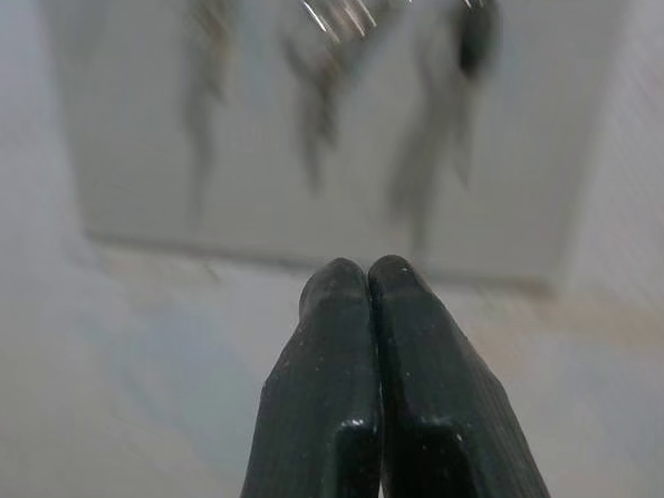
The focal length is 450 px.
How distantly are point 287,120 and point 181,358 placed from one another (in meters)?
0.189

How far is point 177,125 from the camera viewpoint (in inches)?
9.62

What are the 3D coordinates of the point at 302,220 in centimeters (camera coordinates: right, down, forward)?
(-1.6, -1.6, 25.1)

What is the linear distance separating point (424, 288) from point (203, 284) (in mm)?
227

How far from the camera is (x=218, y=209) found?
0.853 feet

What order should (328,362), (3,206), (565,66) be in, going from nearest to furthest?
(328,362)
(565,66)
(3,206)

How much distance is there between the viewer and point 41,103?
26.0 centimetres

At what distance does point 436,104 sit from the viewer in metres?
0.212

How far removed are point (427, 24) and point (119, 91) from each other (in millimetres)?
165

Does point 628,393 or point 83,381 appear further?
point 83,381

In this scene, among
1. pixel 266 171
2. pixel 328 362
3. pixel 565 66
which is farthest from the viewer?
pixel 266 171

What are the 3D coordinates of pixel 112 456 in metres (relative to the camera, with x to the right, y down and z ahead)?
(-0.188, 0.177, 0.378)

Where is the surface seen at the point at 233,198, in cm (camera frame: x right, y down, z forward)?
(-5.6, -2.8, 25.5)

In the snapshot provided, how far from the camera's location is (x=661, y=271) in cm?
22.8

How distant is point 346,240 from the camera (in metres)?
0.250

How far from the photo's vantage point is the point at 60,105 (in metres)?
0.257

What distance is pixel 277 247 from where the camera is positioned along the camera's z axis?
0.860 feet

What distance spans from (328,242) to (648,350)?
183 mm

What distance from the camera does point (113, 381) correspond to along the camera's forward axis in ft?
1.121

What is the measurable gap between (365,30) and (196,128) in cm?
10.2

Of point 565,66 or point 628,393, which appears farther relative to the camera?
point 628,393

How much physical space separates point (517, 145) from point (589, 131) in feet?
0.103

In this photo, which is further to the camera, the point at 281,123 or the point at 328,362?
the point at 281,123
